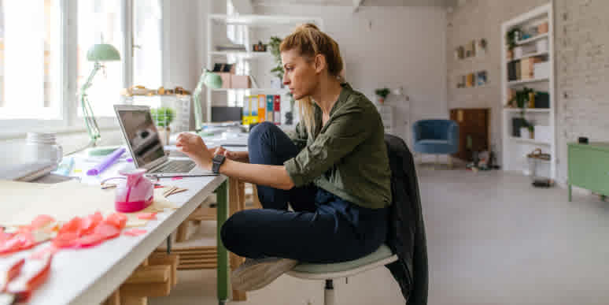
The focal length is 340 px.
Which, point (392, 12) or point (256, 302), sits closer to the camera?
point (256, 302)

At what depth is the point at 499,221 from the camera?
9.30 feet

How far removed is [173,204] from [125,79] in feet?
6.72

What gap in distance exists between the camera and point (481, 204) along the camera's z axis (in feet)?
11.2

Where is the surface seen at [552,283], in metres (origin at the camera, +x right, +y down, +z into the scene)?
(1.29, 0.68, 1.77)

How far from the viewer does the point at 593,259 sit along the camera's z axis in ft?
6.75

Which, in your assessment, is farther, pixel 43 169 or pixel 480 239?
pixel 480 239

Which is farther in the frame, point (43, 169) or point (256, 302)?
point (256, 302)

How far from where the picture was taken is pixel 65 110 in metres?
1.75

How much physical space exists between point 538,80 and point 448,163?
2030 mm

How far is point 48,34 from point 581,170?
4.33 metres

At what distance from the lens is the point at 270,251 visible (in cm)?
93

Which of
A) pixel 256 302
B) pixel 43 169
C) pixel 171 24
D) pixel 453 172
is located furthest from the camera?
pixel 453 172

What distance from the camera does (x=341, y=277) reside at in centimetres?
94

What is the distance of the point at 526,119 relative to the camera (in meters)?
5.11

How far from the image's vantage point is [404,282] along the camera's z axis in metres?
1.04

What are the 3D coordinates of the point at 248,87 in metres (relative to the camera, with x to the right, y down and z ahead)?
(-0.61, -0.70, 3.72)

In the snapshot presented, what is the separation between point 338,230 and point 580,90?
14.6ft

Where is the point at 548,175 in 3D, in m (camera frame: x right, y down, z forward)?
(3.34, 0.31, 4.67)

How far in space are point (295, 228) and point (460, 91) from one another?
6885 millimetres

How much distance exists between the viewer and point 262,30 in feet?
21.6

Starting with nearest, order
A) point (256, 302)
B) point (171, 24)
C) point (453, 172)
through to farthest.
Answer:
point (256, 302) → point (171, 24) → point (453, 172)

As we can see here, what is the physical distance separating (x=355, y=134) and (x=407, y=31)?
23.1 feet
